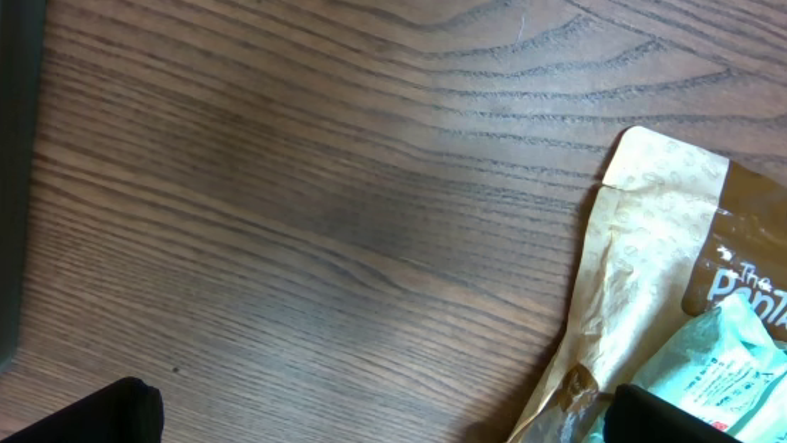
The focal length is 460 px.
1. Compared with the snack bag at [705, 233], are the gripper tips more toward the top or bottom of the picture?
The gripper tips are nearer the bottom of the picture than the snack bag at [705, 233].
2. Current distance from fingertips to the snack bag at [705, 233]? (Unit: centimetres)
About 16.8 cm straight-line.
